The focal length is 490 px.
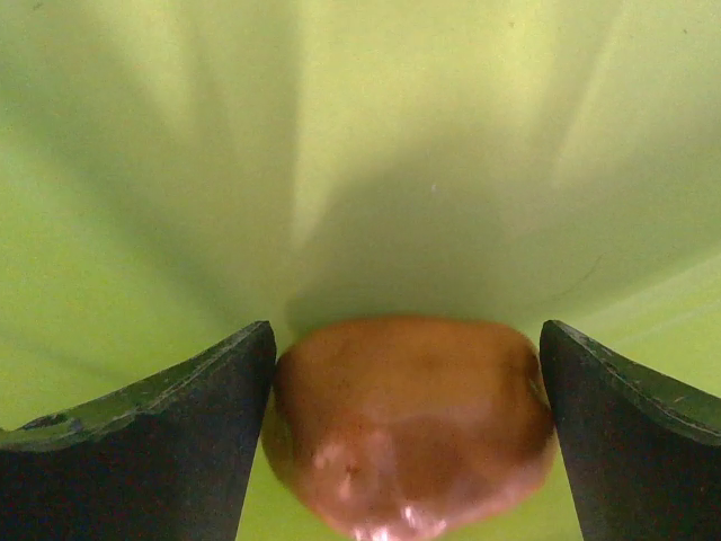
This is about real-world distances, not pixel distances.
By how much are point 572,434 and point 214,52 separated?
0.123 metres

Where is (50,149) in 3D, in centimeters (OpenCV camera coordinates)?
(-7.3, -2.9, 12.2)

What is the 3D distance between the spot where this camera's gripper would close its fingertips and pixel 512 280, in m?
0.041

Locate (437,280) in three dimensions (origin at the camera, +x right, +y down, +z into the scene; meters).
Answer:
(0.025, 0.003, 0.157)

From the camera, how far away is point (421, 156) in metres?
0.130

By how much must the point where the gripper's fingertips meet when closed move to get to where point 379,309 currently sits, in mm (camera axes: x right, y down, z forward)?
(-8, -5, 14)

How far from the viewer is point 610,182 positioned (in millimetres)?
140

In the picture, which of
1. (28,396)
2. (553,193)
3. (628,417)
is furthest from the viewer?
(553,193)

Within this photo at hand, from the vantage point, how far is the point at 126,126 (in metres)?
0.121

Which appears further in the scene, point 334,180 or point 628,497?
point 334,180

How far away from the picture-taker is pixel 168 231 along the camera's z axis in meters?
0.138

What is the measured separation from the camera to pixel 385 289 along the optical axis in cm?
15.7

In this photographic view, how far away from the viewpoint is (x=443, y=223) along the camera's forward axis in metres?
0.144

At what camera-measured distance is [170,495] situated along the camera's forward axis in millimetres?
86

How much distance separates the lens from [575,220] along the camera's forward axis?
14.7 centimetres

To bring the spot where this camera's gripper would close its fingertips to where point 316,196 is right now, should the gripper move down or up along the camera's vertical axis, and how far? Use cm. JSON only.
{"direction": "up", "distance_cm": 3.8}

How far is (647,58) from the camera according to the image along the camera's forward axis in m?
0.119

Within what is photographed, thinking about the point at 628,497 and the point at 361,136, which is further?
the point at 361,136

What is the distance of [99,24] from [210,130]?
0.097ft

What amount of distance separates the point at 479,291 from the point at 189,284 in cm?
9.1

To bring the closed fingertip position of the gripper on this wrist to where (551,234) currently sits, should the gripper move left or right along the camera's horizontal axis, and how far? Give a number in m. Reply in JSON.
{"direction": "right", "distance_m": 0.047}

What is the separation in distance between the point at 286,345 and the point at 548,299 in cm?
9.2

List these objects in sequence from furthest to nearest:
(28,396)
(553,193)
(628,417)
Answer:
(553,193), (28,396), (628,417)

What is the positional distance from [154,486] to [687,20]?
15.5cm

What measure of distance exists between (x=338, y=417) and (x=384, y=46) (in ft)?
0.301

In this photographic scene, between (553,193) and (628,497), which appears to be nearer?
(628,497)

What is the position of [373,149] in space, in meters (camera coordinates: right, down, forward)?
(0.004, -0.032, 0.128)
